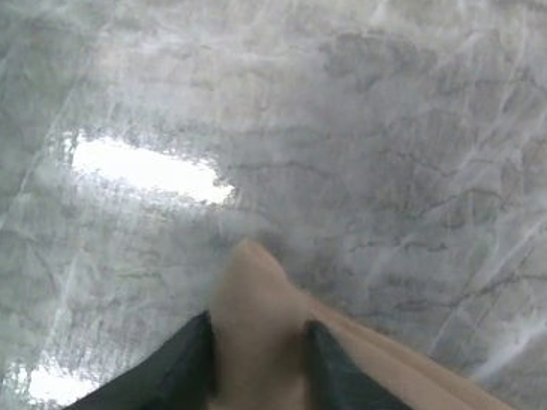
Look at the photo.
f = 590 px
Prompt: What's the z-distance of the tan cloth at pixel 255,282 from the camera in mm? Leave out the unit.
Response: 148

Prompt: how far is it the spot at 475,36 to the tan cloth at pixel 255,282
Report lengths in mm. Leave out the unit.
Response: 82

Prompt: Estimate the distance between the camera and the spot at 337,273. Report lengths in mm. Leave out the unit.
Response: 151

